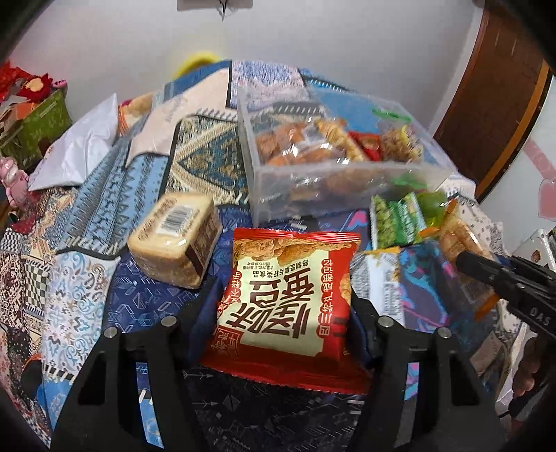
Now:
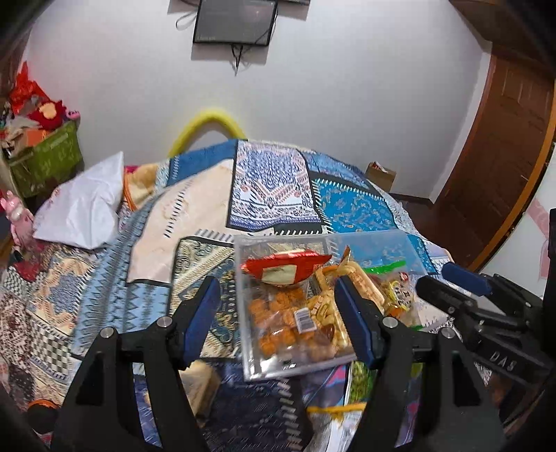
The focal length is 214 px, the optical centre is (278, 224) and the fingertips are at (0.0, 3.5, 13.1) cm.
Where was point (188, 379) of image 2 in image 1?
[183, 208]
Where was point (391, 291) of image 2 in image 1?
[403, 134]
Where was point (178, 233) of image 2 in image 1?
[179, 117]
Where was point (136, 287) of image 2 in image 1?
[134, 162]
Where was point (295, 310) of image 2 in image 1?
[302, 129]
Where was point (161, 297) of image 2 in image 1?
[159, 167]
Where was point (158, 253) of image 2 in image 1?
[159, 131]
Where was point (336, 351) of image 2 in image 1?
[353, 170]
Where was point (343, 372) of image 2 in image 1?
[364, 216]
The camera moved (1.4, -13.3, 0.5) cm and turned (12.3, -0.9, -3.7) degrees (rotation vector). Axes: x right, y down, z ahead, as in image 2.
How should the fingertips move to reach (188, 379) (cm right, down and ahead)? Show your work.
Match in image 1: (183, 208)
Lens distortion: too large to triangulate
Estimated depth ≈ 15.3 cm
Right of the camera ≈ -8.8 cm
Down from the camera ≈ 15.1 cm
From the fingertips = (right, down, depth) − fingertips = (-8.8, 15.1, 15.3) − (0.0, 3.5, 13.1) = (-8.8, 11.6, 2.2) cm
Is that point where the fingertips would close? no
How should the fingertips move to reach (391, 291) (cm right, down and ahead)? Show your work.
Match in image 1: (403, 134)
Lens distortion: too large to triangulate
Estimated depth ≈ 21.4 cm
Right of the camera ≈ 13.1 cm
Down from the camera ≈ 7.7 cm
From the fingertips = (right, down, depth) − fingertips = (13.1, 7.7, 21.4) − (0.0, 3.5, 13.1) = (13.1, 4.2, 8.3) cm
Is that point where the fingertips would close? no
